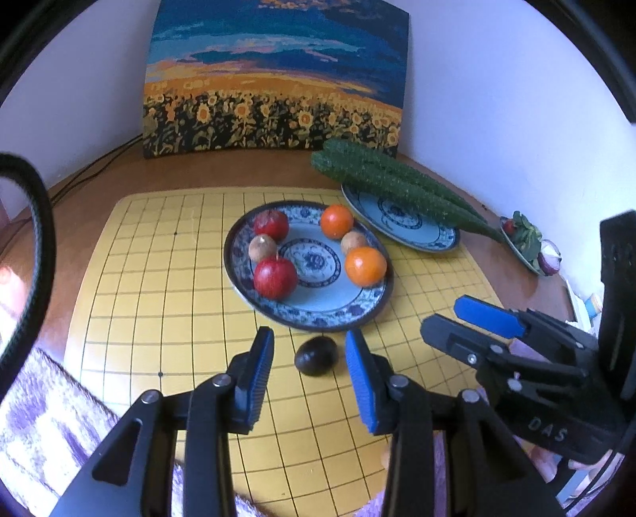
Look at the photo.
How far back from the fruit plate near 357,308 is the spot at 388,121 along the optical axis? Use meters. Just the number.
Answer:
0.224
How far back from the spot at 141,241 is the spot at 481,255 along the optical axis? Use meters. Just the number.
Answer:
0.114
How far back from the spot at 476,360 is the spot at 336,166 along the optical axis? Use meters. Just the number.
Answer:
0.170
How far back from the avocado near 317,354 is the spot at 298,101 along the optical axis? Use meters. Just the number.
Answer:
0.201
